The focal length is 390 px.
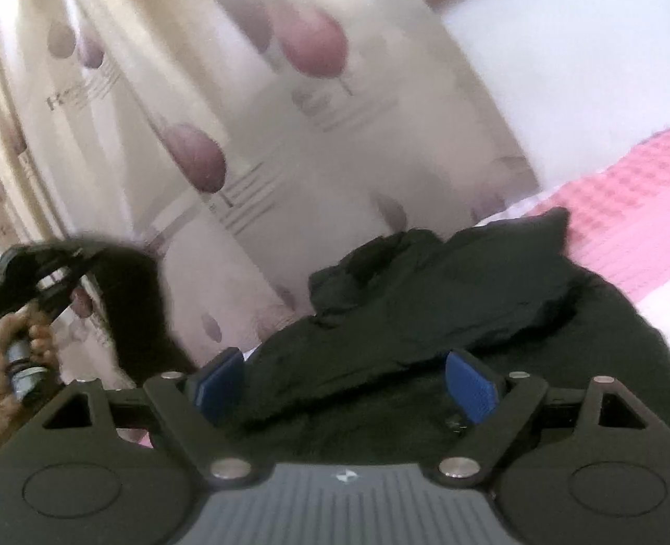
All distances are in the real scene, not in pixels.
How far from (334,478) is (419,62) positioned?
20.13 inches

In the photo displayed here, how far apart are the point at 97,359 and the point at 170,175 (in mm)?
714

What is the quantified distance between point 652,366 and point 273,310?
0.659 meters

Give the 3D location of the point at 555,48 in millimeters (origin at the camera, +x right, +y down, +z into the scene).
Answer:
(295, -303, 400)

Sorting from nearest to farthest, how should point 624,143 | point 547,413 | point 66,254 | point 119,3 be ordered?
point 547,413 < point 66,254 < point 624,143 < point 119,3

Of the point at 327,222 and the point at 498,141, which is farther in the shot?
the point at 327,222

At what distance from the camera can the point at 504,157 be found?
480mm

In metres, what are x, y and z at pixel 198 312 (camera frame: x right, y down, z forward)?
(-0.304, 0.088, 0.825)

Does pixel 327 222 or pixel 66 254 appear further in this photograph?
pixel 327 222

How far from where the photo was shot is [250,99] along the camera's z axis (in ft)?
1.781

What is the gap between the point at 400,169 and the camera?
0.515 m

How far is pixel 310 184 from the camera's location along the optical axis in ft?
1.928

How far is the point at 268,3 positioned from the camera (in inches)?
16.92

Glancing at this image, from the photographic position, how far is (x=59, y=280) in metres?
0.337

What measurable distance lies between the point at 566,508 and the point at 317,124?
571 millimetres

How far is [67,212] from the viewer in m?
0.722

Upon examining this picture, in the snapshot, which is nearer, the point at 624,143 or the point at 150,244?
the point at 624,143

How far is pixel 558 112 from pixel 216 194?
1.721 ft

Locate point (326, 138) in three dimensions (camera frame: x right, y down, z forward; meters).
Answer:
(-0.013, -0.198, 0.552)

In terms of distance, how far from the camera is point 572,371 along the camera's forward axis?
0.205 m

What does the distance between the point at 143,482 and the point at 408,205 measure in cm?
52.3

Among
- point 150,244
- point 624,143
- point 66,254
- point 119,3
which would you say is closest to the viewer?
point 66,254

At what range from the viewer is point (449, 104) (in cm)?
46.5
